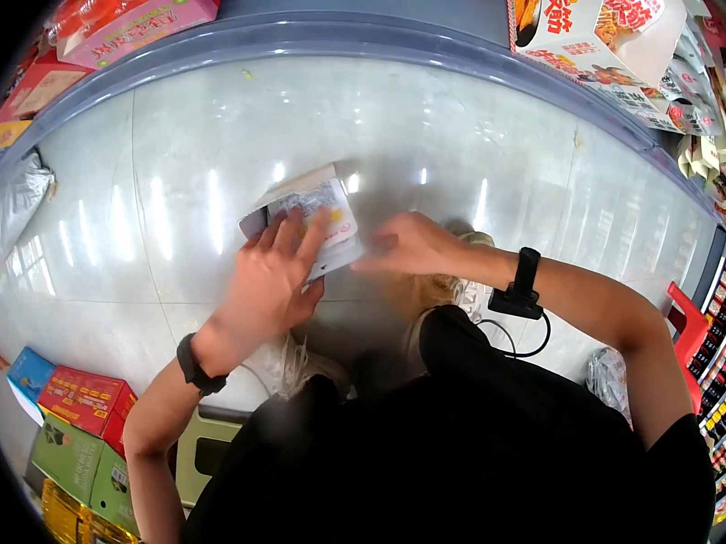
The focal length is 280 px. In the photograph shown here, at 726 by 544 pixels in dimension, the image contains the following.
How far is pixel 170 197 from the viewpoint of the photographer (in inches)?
14.07

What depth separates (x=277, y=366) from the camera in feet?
1.395

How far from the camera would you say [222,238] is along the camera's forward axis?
40.0 cm

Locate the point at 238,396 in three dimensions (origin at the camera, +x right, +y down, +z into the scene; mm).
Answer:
(-302, 291, 569)

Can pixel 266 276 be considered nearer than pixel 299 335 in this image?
Yes

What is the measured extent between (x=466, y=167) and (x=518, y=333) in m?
0.428

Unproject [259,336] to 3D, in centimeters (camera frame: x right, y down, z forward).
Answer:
(-10.3, 6.2, 25.7)

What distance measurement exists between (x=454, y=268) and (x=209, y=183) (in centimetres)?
36.1

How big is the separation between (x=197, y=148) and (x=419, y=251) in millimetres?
351

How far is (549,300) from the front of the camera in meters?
0.236

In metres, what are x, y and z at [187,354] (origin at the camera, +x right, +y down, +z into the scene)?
(-0.176, 0.080, 0.230)

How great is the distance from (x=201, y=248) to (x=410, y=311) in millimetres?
342

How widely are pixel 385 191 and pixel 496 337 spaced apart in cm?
43.1

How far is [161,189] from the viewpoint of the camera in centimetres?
34.9

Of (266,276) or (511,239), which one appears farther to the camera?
(511,239)

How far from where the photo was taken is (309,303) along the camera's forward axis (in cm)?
29.4

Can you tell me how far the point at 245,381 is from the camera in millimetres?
569

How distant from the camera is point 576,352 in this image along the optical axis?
71.6cm

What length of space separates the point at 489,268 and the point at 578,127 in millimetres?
432

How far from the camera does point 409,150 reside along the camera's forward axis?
37.8 cm
